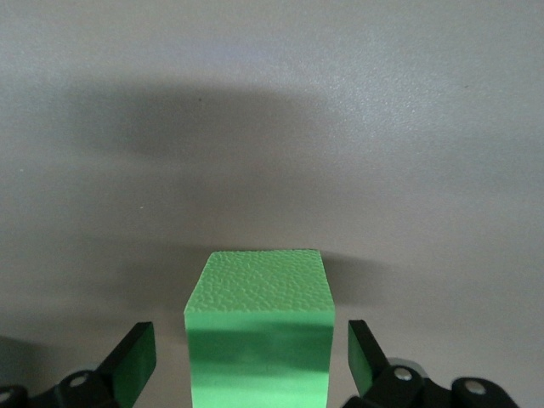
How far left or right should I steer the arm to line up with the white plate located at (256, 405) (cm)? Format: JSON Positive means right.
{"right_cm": null}
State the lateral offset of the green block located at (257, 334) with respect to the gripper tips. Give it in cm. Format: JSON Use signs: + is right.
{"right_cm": 0.4}
